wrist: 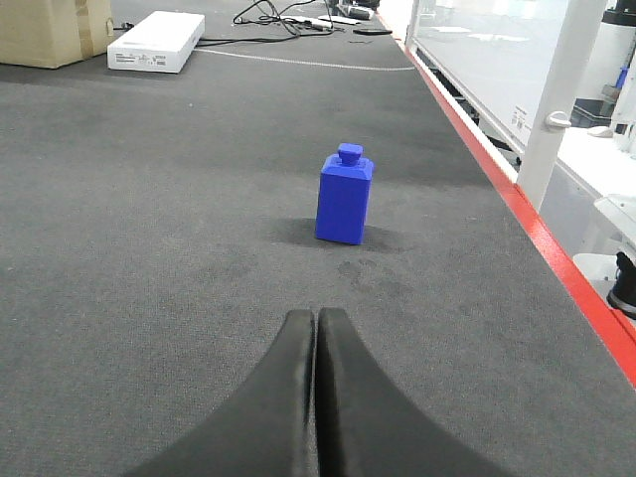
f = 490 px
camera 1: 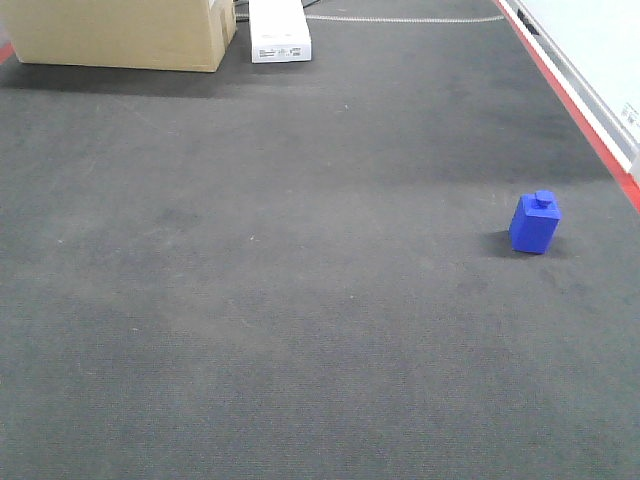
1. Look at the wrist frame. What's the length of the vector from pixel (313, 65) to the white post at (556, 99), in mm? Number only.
776
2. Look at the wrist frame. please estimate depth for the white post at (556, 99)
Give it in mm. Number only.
601
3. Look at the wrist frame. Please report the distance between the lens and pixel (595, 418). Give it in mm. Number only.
313
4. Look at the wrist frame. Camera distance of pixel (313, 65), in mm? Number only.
1269
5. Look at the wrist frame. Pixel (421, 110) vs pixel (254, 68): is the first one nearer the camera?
Yes.
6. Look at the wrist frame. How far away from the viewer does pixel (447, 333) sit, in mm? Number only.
373
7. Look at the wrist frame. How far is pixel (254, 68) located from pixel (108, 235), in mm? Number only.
807
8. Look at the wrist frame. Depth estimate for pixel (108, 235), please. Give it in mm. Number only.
457
